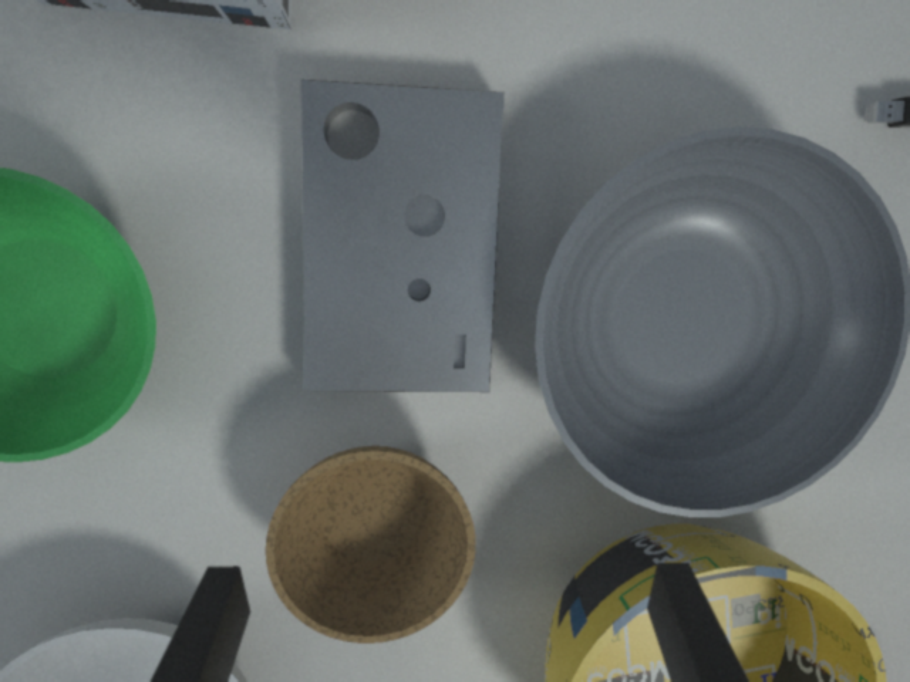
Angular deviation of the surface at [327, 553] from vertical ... 34°
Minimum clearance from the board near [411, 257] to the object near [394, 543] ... 21 mm
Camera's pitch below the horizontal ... 78°
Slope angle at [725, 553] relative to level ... 86°
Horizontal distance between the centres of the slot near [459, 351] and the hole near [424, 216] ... 55 mm
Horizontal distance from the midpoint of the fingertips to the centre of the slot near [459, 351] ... 33 mm
